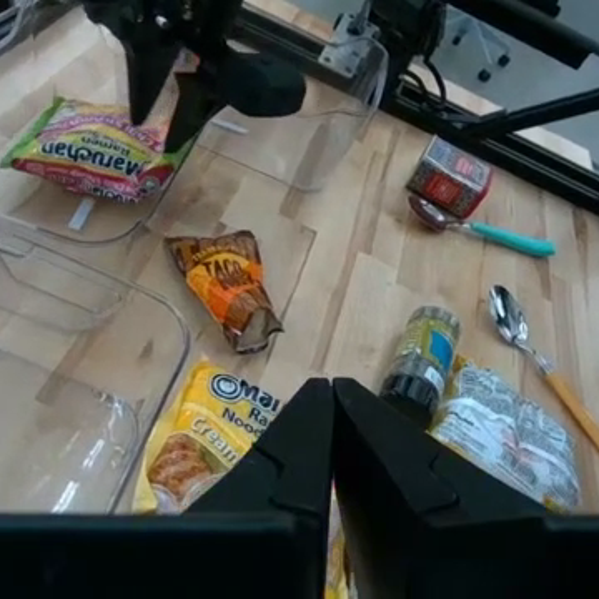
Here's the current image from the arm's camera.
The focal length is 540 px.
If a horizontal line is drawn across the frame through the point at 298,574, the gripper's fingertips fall above it.
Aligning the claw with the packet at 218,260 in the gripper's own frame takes 0.065 meters to the left and 0.062 meters down.
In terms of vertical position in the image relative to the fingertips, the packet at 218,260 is further up.
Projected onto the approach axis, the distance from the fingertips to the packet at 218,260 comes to 0.334 meters.
